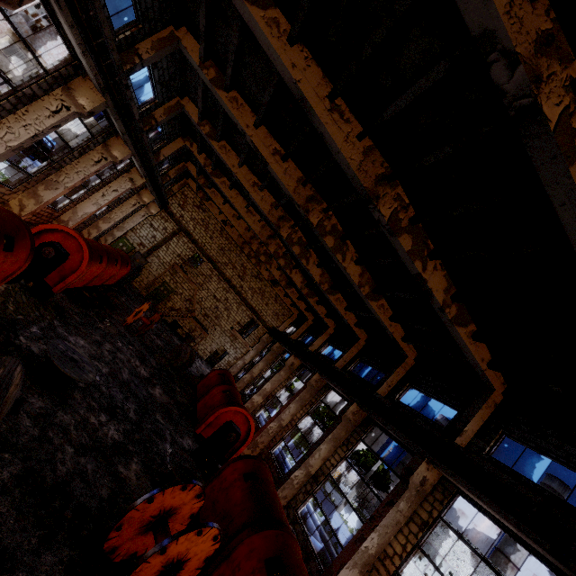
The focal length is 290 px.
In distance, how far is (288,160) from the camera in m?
12.4

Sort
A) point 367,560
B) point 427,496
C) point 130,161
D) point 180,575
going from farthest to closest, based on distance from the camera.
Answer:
point 130,161, point 427,496, point 367,560, point 180,575

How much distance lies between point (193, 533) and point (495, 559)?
358 feet

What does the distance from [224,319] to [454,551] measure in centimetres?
3073

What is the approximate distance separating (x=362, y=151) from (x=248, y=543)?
10.8 m

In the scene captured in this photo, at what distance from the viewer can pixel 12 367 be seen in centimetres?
518

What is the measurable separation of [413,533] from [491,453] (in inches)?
143

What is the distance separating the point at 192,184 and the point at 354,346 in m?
21.5

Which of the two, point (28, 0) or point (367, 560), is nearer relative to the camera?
point (28, 0)

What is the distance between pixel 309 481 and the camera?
43.2 feet

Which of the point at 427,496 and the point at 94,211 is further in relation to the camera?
the point at 94,211

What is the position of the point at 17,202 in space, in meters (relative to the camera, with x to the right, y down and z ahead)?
(-12.37, -3.93, 13.17)

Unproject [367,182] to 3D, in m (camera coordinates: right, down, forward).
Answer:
(2.36, -3.13, 8.52)

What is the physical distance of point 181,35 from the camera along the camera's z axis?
1091 cm

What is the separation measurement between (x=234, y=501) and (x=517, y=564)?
351 feet

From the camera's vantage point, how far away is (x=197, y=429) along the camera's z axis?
1342cm

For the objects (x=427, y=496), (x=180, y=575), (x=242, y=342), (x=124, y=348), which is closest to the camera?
(x=180, y=575)

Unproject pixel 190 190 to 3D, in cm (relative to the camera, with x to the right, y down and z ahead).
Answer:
(-958, -958, 2827)

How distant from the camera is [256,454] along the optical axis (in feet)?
56.3

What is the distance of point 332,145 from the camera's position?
8.33 m

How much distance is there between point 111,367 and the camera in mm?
11375

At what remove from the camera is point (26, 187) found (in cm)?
1306

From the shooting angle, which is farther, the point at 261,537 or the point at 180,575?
the point at 261,537
